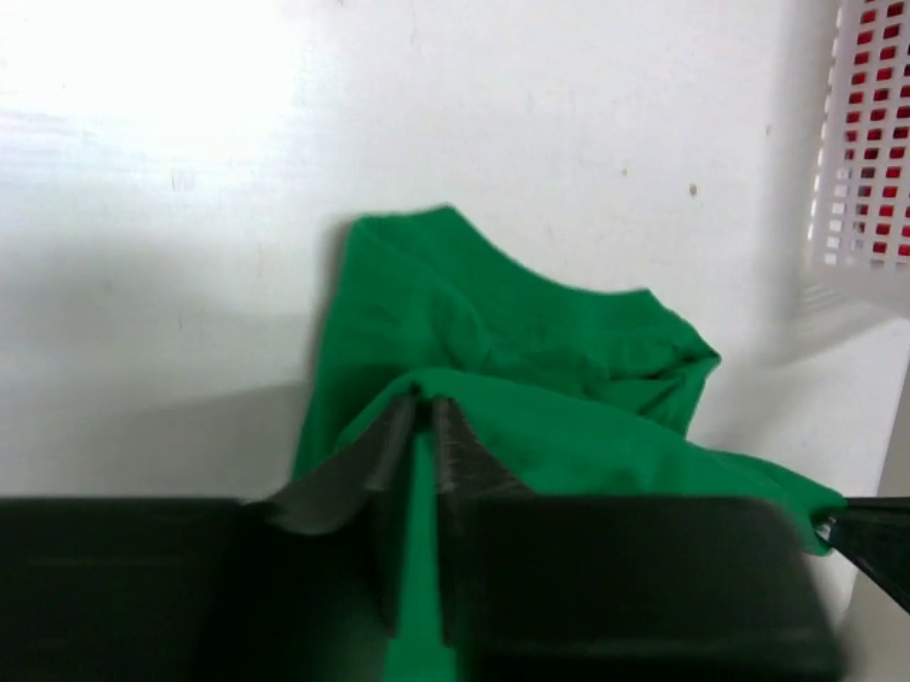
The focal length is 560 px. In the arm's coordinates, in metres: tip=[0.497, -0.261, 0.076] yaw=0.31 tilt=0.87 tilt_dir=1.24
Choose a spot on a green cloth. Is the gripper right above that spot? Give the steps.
Green cloth: at (576, 382)
Spot straight below the gripper: (344, 369)
Offset right in the image ≈ 0.113 m
Offset up in the image ≈ -0.024 m
Image right, in the arm's axes = (cos(yaw), sin(yaw)) = (cos(0.31), sin(0.31)) = (0.952, 0.305)
Image up, in the arm's axes = (-sin(yaw), cos(yaw)) = (-0.305, 0.952)
Move = offset right × image right + offset up × image up = 0.113 × (0.952, 0.305) + (-0.024) × (-0.305, 0.952) = (0.115, 0.012) m
Target = tip + move = (0.497, -0.261) + (0.115, 0.012) = (0.612, -0.249) m
Distance to move = √(0.115² + 0.012²) = 0.116 m
Lined up (within 0.02 m)? 0.116 ≥ 0.02, so no
